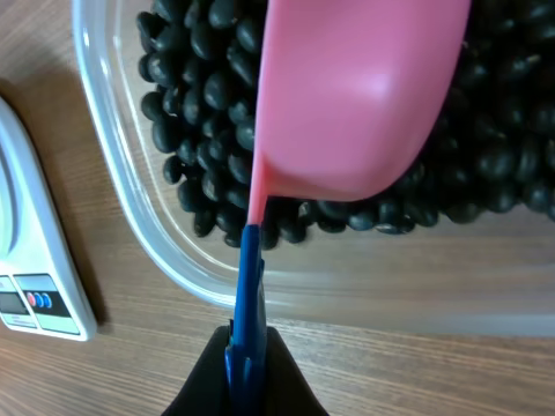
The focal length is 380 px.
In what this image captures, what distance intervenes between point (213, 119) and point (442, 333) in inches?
4.85

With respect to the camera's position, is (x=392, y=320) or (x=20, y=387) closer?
(x=392, y=320)

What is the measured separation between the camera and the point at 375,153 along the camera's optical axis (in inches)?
3.62

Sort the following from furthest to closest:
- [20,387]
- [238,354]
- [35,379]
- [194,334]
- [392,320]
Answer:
1. [20,387]
2. [35,379]
3. [194,334]
4. [392,320]
5. [238,354]

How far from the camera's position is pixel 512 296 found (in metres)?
0.139

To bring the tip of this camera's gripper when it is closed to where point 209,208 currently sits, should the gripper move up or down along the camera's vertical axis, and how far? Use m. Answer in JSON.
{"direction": "up", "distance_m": 0.034}

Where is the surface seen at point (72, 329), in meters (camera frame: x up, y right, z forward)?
(-0.095, -0.160, 0.278)

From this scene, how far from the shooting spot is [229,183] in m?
0.116

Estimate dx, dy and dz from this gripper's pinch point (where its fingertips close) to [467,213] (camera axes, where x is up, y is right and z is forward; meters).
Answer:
(0.033, 0.057, 0.007)

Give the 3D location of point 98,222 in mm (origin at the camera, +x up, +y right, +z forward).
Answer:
(-10, -124, 251)

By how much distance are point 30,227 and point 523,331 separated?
0.292 metres

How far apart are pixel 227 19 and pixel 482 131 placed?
0.070 meters

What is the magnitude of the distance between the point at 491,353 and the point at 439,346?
0.018m

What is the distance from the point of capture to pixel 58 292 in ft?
0.872

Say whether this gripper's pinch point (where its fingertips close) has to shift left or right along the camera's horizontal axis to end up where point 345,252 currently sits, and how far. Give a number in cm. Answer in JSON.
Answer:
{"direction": "right", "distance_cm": 3.7}

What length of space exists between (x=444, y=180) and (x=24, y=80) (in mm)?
278

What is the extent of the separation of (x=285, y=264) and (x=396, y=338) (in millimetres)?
58

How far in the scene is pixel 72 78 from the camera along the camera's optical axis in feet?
0.730

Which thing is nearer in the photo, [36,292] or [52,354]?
[36,292]

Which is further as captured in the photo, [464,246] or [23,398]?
[23,398]

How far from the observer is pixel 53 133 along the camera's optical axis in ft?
0.814

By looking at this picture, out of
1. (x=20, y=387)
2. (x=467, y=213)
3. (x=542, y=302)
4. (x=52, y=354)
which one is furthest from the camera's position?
(x=20, y=387)

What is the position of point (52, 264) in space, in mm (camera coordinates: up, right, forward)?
(-40, -162, 257)

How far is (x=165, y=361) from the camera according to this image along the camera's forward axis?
25.7cm

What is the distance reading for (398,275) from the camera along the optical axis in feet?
0.517

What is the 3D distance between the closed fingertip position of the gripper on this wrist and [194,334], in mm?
152

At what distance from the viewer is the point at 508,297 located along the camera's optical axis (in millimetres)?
140
